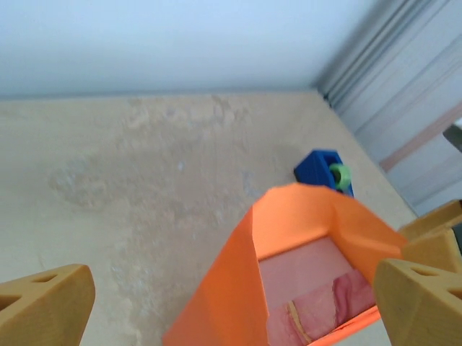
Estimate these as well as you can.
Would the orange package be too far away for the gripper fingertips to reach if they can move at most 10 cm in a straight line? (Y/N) Y
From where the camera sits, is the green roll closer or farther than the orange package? farther
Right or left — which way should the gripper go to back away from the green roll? left
